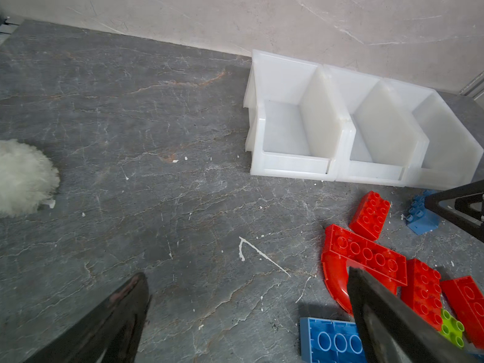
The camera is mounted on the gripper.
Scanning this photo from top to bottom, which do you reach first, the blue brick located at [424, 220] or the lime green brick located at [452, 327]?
The blue brick
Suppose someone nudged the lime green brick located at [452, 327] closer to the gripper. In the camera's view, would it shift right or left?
Left
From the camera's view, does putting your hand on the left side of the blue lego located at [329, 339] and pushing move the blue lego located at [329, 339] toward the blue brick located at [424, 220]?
Yes
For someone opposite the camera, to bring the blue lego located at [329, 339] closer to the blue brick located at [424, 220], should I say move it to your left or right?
Left
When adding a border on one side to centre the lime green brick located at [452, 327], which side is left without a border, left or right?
Left
